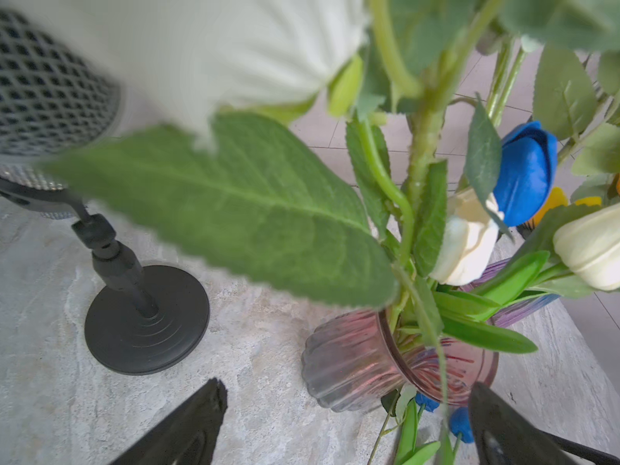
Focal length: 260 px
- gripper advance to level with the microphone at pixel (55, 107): 1.5 centimetres
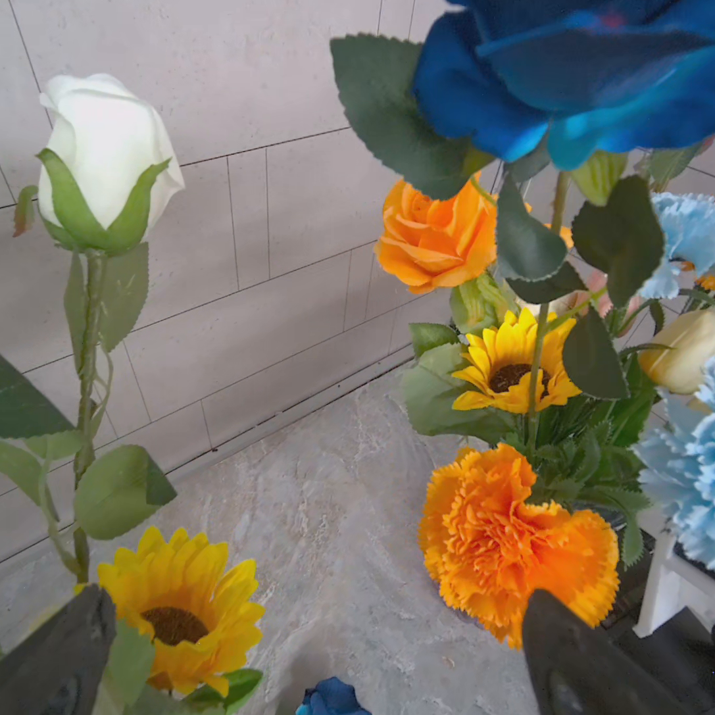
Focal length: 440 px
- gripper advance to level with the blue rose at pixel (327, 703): 12.9 centimetres
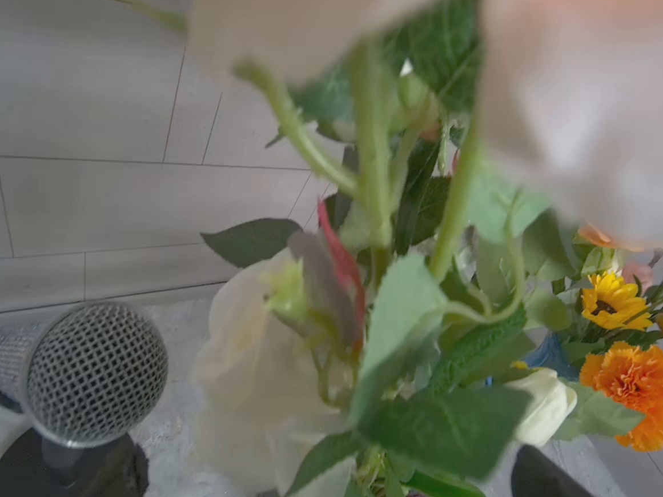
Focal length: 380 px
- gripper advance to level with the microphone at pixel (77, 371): 4.0 centimetres
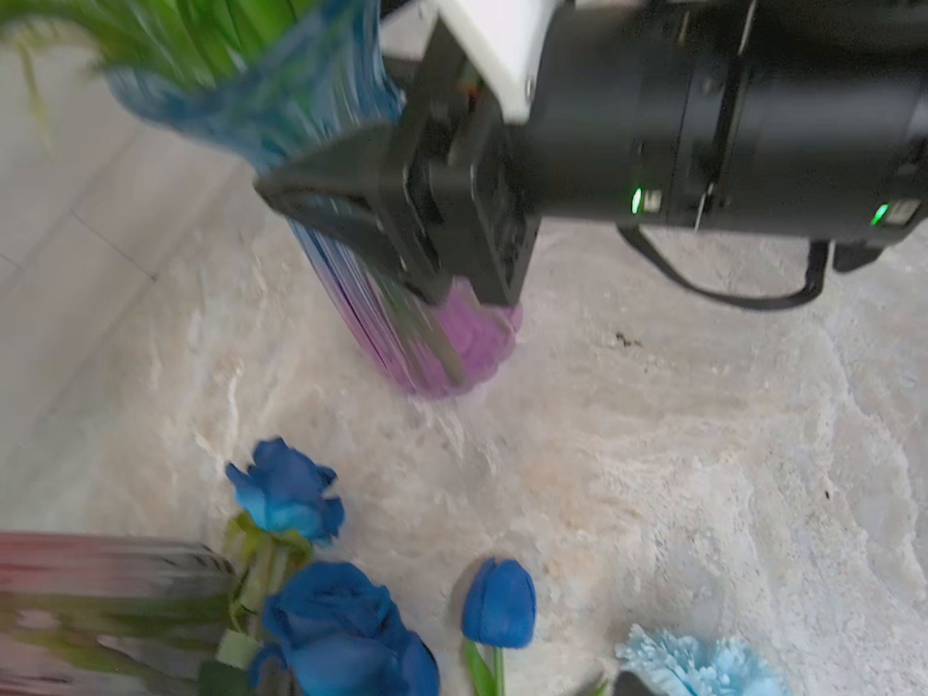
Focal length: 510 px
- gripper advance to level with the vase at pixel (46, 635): 9.3 centimetres
